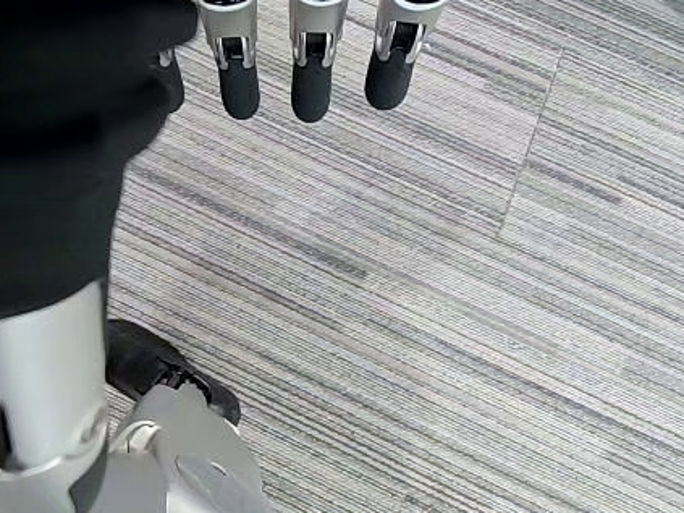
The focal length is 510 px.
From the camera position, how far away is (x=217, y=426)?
37.2 centimetres

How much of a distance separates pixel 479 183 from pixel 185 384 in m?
0.416

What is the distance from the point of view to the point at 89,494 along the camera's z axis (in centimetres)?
9.8

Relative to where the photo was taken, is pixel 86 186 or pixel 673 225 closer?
pixel 86 186

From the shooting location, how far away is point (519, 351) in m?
0.603

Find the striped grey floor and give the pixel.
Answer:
[560, 305]

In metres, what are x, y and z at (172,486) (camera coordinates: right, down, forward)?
(-0.081, 0.110, 0.239)

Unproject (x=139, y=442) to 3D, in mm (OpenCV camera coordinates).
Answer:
(-114, 105, 278)

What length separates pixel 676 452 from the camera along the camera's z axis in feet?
2.013

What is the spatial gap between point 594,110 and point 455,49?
194 mm

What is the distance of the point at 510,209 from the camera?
0.641 metres

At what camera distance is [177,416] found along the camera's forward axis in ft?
1.098

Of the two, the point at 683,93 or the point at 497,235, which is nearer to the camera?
the point at 497,235

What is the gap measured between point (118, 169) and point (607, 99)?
75.8cm

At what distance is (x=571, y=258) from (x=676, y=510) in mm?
283

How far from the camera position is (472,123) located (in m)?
0.658

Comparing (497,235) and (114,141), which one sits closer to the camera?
(114,141)

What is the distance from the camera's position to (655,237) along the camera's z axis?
66.9 centimetres
